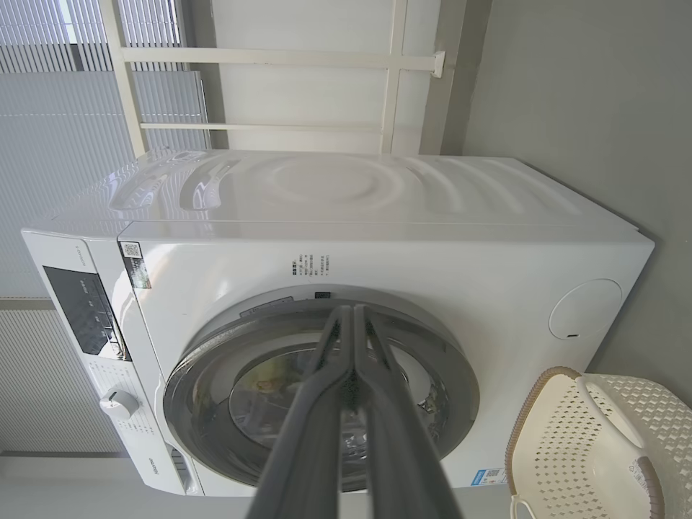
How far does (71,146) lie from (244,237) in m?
1.09

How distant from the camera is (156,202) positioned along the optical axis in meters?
0.47

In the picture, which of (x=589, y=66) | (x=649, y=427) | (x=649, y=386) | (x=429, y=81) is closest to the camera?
(x=649, y=427)

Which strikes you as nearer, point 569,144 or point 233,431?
point 233,431

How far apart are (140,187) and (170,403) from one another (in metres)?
0.31

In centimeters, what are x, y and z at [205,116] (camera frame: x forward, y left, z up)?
(109.7, 44.4, 45.0)

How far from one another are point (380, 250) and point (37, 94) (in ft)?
4.10

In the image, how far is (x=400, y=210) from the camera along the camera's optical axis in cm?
48.2

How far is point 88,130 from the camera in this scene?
1.07 m

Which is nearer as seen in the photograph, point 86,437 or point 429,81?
point 429,81

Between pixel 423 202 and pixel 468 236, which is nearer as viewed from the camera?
pixel 468 236

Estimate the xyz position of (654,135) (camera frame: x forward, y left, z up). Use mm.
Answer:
(464, -415, 167)

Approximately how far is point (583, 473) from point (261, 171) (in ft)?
2.35

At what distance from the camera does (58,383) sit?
60.44 inches

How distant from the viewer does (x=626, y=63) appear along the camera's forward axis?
1.660ft

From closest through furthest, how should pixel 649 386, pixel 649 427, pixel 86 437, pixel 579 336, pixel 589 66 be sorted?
1. pixel 649 427
2. pixel 649 386
3. pixel 579 336
4. pixel 589 66
5. pixel 86 437

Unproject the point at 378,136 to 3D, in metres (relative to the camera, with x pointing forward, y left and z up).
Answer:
(1.169, -0.107, 0.406)

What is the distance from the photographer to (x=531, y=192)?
572mm

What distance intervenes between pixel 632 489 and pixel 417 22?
1.21m

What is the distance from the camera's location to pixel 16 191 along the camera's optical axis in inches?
45.13

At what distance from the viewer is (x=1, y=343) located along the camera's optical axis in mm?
1416

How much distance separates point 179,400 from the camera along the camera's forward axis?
46.2 cm

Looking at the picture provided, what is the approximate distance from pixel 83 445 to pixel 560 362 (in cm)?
221.9
